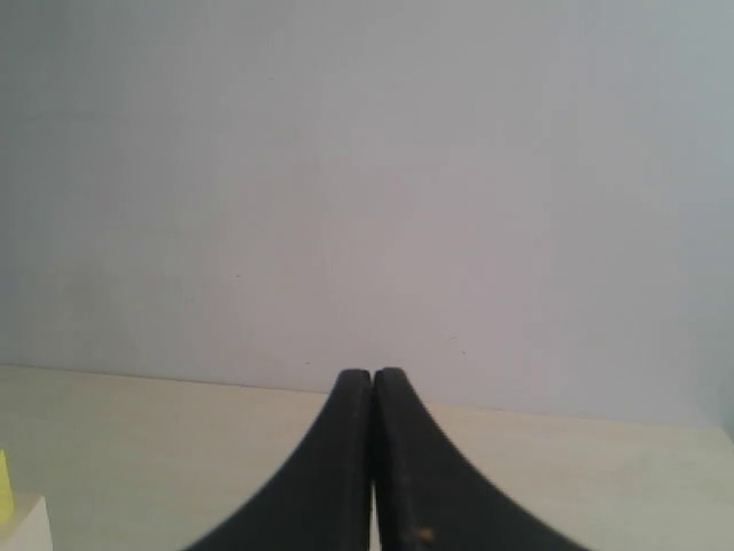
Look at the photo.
- How far off is the spot at column 679, row 92 from whoever took this picture?
- About 0.618 m
- In this picture, how far from the camera is the spot at column 104, row 103?
- About 0.701 m
- Could you estimate how far the spot at column 473, row 132 is from the camera?
- About 0.658 m
- What distance separates the spot at column 195, row 38 from the camera?
- About 0.661 m
- Can you tell how far the spot at column 473, row 448 is from the camera?
- About 0.692 m
- At what distance from the camera does the spot at column 88, row 442 appear?
- About 0.685 m
- distance camera the spot at column 430, row 274
- About 0.720 m
